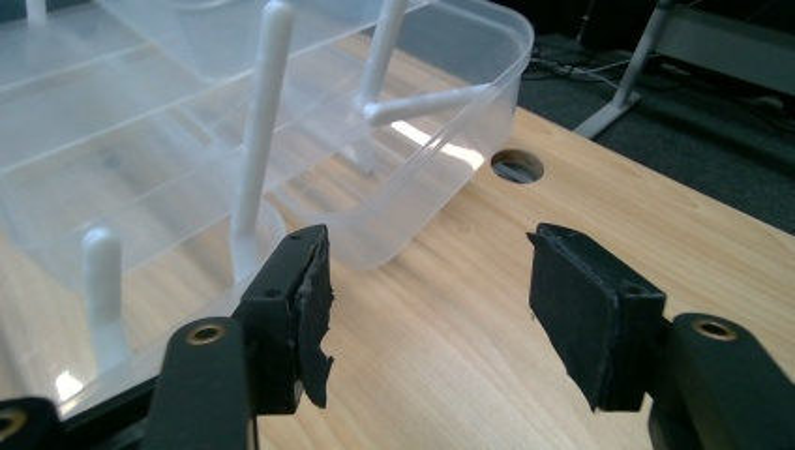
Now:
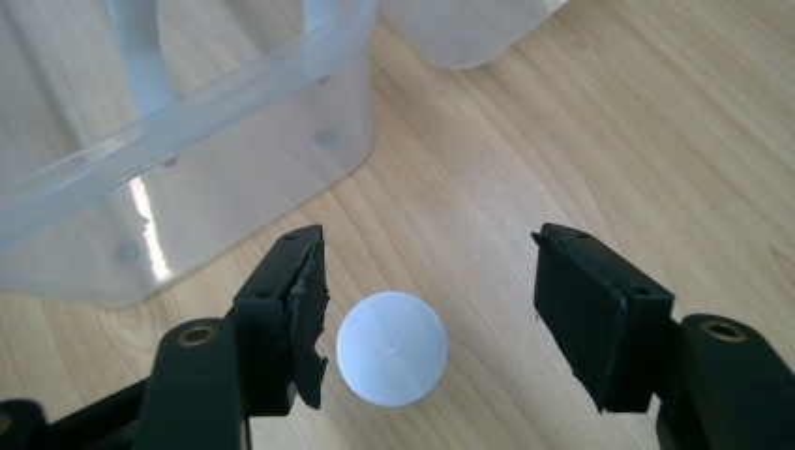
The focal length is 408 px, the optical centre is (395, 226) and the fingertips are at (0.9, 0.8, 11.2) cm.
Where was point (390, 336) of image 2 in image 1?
out of view
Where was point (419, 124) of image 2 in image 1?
[345, 316]
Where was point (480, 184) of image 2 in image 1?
[403, 359]
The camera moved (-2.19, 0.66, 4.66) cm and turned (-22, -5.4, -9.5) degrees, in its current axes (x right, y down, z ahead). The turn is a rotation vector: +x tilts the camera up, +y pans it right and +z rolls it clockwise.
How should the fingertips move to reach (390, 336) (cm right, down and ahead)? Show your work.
In image 1: out of view, so can't triangulate
Depth by eye ≈ 14.6 cm
Right of the camera = (x - centre x) * depth / focal length = (390 - 395) * 14.6 / 408 = -0.2 cm
Down from the camera = (y - centre y) * depth / focal length = (336 - 226) * 14.6 / 408 = 3.9 cm
From the fingertips = (right, down, depth) - fingertips = (-0.2, 3.9, 14.6) - (0.9, 0.8, 11.2) = (-1.1, 3.1, 3.4) cm
Would the fingertips close on that exact spot? no
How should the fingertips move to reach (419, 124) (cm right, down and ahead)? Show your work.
In image 1: (345, 316)
Lens distortion: small
Without the rotation = (345, 316) rotated by (22, 5.4, 9.5) degrees = (383, 152)
Shift in x = 383 - 419 = -36 px
Pixels from centre = 383 - 395 = -12 px
Depth = (focal length * move right - pixels from centre * move ahead) / shift = (408 * (-2.19) - (-12) * 4.66) / (-36) = (-893.52 - (-55.92)) / (-36) = -837.6 / (-36) = 23.3 cm
Right of the camera = (x - centre x) * depth / focal length = (419 - 395) * 23.3 / 408 = 1.4 cm
Down from the camera = (y - centre y) * depth / focal length = (124 - 226) * 23.3 / 408 = -5.8 cm
From the fingertips = (right, down, depth) - fingertips = (1.4, -5.8, 23.3) - (0.9, 0.8, 11.2) = (0.5, -6.6, 12.1) cm
Would the fingertips close on that exact spot? no
